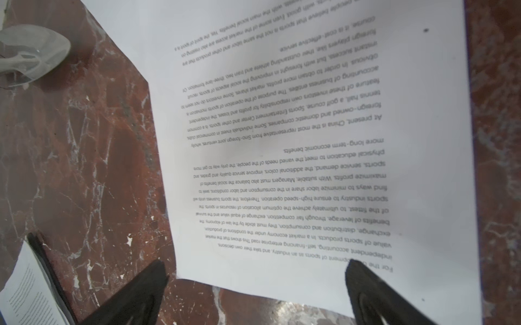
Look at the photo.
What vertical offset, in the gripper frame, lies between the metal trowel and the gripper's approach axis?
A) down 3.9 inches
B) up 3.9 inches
B)
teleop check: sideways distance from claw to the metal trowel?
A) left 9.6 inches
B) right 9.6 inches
A)
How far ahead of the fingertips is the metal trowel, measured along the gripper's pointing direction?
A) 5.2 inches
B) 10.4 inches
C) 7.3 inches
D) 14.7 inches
C)
